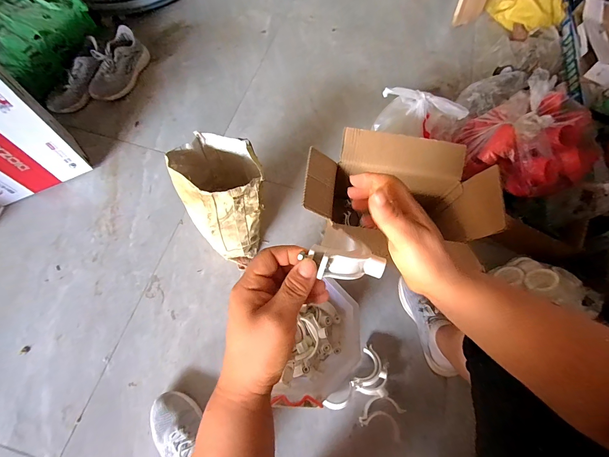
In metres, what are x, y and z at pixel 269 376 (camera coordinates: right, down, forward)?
(-0.026, 0.109, 0.214)

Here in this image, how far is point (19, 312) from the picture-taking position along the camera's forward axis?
0.735 meters

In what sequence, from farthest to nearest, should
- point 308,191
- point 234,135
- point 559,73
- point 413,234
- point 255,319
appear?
1. point 559,73
2. point 234,135
3. point 308,191
4. point 413,234
5. point 255,319

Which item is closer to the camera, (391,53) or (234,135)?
(234,135)

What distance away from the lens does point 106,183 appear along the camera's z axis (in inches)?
36.29

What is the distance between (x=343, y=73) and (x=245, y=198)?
0.837m

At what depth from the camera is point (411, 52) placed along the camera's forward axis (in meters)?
1.246

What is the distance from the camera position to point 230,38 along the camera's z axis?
123.3cm

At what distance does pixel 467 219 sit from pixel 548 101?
1.373 feet

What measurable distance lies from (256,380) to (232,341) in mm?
34

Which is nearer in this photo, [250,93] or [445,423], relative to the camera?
[445,423]

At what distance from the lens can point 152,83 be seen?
3.664ft

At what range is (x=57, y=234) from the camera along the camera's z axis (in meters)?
0.846

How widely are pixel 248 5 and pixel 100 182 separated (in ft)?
3.610

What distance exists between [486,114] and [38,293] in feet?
4.351

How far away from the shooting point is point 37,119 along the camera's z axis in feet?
2.476

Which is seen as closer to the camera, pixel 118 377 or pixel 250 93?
pixel 118 377

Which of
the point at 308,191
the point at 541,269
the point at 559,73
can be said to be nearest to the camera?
the point at 308,191

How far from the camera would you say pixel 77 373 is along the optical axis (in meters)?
0.680

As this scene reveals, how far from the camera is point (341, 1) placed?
4.614 feet

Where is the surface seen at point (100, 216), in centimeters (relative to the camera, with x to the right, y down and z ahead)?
(-61.0, -3.7, 86.9)

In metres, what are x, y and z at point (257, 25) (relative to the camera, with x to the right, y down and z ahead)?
(-0.203, -0.871, 1.249)

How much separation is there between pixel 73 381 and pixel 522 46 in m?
1.822
